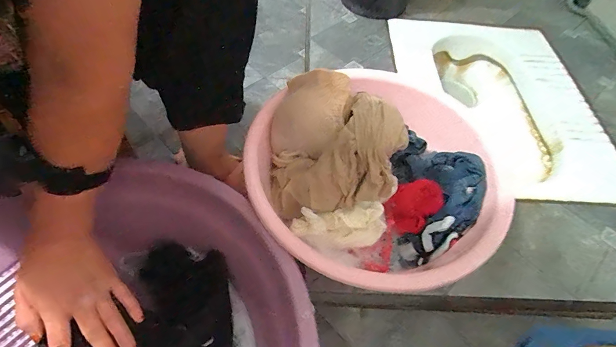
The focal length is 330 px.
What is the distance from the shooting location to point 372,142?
0.427 m

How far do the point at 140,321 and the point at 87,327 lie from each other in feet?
0.178

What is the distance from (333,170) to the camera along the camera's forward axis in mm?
450

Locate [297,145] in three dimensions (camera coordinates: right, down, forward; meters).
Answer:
(-0.016, -0.042, 0.497)

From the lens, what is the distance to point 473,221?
44.9 cm

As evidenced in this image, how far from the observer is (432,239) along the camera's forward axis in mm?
467

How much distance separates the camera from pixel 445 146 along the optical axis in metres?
0.545

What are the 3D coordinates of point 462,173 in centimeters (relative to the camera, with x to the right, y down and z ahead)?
(22.9, 0.0, 49.5)

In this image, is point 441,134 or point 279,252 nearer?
point 279,252

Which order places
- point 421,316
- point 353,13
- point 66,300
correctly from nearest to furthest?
point 66,300
point 421,316
point 353,13

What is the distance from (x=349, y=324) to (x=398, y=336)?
77 mm

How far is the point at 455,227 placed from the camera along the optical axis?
1.507 ft

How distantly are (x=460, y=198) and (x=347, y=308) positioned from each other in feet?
0.781

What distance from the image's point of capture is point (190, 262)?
1.594 ft

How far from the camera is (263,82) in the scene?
81.1 centimetres

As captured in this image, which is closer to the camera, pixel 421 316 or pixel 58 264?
pixel 58 264

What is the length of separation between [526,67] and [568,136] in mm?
238

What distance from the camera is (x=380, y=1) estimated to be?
0.919 metres

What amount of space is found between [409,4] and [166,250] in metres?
0.896

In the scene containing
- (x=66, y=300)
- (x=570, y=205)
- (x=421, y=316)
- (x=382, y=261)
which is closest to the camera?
(x=66, y=300)

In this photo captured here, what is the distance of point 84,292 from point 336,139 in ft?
1.168

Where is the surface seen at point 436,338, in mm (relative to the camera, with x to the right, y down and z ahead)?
(198, 254, 517)

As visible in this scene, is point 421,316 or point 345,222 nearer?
point 345,222
